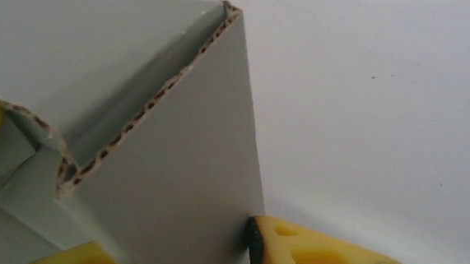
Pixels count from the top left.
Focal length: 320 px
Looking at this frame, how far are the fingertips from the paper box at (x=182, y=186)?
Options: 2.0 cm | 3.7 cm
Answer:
3.7 cm
